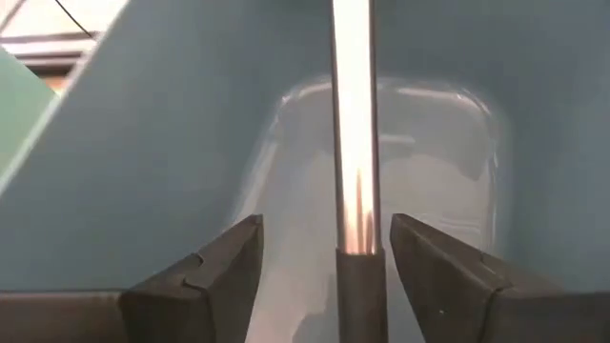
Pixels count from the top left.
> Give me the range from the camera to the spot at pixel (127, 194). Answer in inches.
around 5.3 in
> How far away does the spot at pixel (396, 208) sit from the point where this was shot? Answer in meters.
around 0.174 m
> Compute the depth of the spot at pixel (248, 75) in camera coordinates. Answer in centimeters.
around 19.2 cm
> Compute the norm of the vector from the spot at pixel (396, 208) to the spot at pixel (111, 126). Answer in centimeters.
around 14.5 cm
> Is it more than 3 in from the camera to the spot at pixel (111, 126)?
yes
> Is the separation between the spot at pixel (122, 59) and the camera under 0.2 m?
yes
